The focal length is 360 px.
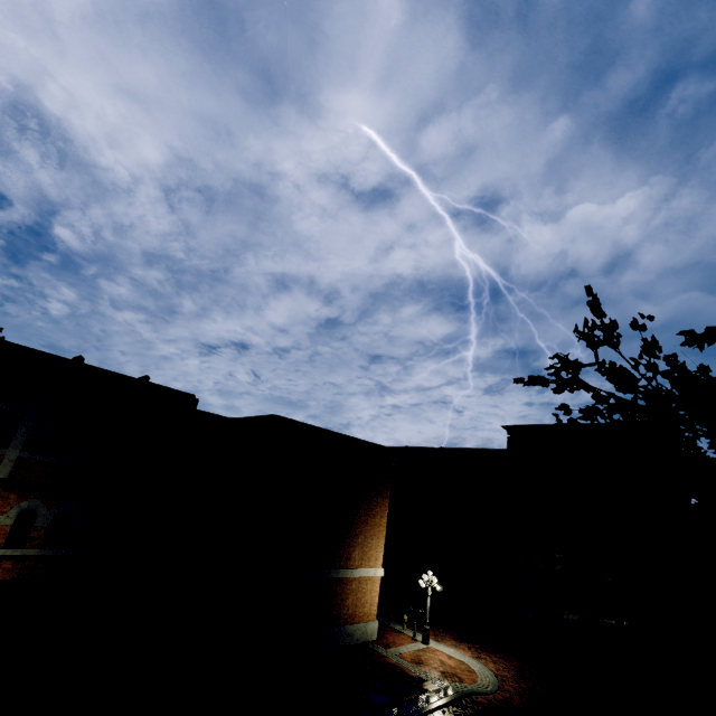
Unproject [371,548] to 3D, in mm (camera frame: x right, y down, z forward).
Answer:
(822, 11214, 21047)

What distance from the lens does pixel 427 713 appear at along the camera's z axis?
45.5 ft

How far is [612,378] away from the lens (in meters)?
4.26

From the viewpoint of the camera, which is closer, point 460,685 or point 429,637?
point 460,685

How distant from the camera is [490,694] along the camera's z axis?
16.2 metres

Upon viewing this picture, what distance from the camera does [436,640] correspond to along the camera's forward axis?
21703 millimetres

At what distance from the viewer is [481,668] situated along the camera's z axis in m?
18.7

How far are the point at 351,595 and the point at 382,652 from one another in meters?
2.92

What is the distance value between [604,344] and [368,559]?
67.3ft

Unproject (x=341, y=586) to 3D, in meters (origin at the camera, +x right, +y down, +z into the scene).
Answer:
(-0.87, 12.26, 19.19)

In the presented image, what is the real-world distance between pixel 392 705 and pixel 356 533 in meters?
7.53

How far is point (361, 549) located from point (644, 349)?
803 inches

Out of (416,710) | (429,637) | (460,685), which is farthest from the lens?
(429,637)

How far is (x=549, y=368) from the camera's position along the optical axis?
455cm

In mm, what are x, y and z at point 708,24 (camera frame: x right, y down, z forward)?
(77763, -74042, 79375)

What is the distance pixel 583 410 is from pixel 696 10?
13039 cm

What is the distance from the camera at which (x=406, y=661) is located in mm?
17828

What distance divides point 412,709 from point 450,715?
1651mm

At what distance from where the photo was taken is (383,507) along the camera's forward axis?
22.2m

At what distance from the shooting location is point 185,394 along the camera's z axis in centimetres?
3428

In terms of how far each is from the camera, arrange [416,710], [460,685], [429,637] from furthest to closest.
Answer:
[429,637], [460,685], [416,710]
